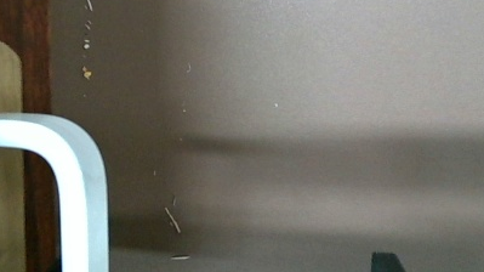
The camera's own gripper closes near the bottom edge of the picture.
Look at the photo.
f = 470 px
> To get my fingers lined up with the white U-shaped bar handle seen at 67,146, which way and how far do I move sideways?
4.0 cm to the left.
